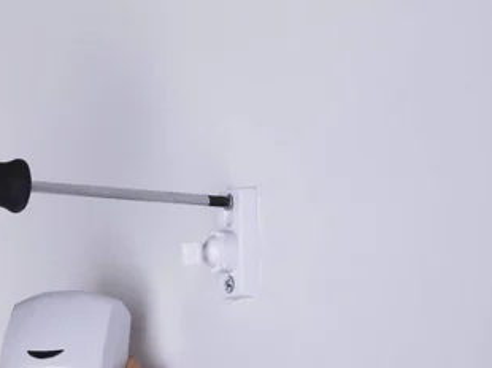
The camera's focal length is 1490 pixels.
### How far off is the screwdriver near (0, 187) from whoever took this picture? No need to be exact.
682 mm

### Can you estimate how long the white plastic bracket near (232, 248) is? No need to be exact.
56 mm

